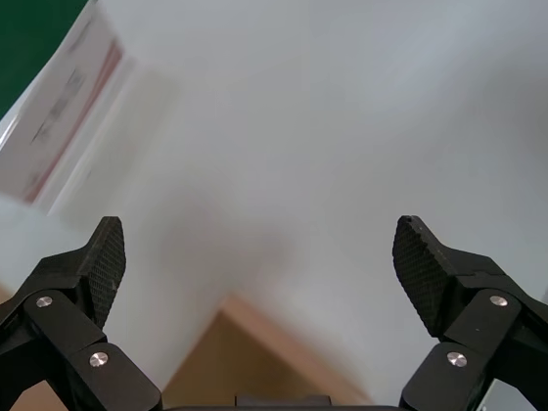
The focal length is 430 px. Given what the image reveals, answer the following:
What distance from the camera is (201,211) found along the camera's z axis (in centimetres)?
41.7

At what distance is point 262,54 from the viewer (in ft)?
1.444

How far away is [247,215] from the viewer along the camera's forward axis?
42.7cm

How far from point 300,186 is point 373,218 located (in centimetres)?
8.3

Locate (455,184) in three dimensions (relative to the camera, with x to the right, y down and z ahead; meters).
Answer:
(0.190, -0.022, 0.473)

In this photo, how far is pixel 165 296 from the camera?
0.407 m

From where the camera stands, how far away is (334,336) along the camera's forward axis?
446 millimetres

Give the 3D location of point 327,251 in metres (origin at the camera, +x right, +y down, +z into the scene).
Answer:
(0.053, 0.047, 0.444)

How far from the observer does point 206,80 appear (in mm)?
426

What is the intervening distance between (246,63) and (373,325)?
0.990 ft

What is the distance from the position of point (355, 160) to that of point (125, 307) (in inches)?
10.83

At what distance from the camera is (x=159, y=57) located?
1.376 ft

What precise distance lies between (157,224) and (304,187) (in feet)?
0.502

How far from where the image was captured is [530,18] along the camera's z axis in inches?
19.79

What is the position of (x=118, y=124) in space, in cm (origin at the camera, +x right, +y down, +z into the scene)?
(-15.3, -7.9, 40.4)

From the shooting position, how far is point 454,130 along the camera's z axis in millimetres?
477

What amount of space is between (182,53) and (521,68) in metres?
0.369

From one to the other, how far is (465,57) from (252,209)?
11.28 inches
